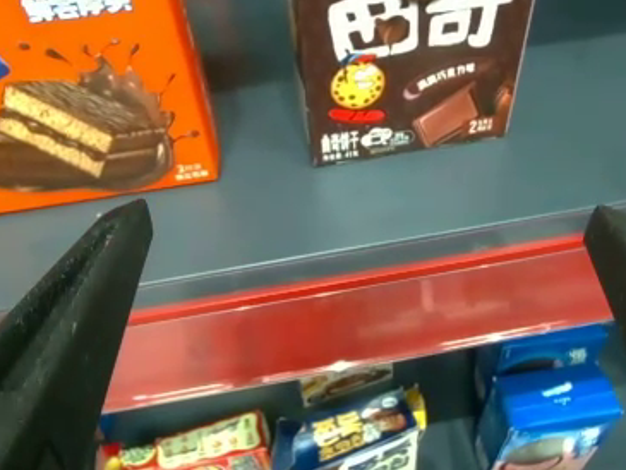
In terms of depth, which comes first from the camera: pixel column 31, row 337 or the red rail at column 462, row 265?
pixel column 31, row 337
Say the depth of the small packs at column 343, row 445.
44.0 cm
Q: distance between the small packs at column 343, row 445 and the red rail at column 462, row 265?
27.1 cm
